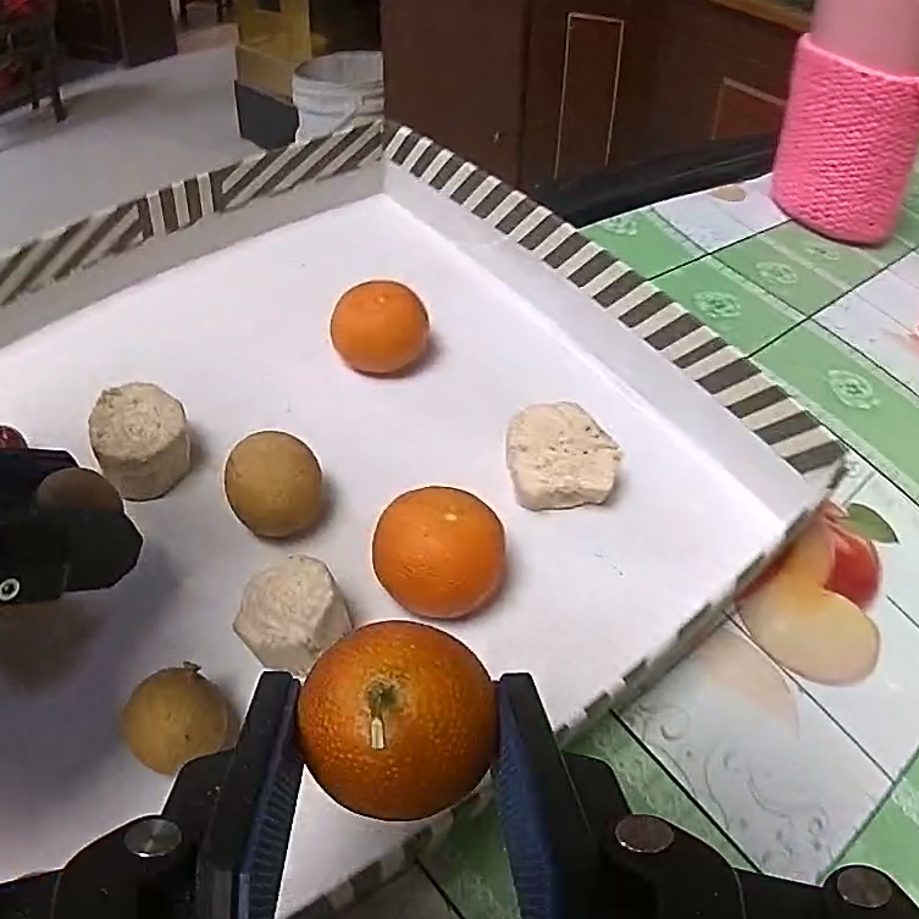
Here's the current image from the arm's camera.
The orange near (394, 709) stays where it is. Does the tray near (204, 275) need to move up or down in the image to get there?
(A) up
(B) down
(B)

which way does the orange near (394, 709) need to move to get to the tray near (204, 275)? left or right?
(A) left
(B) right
(A)

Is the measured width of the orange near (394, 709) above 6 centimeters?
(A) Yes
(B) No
(B)

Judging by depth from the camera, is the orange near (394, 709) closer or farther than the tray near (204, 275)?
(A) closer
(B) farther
(A)

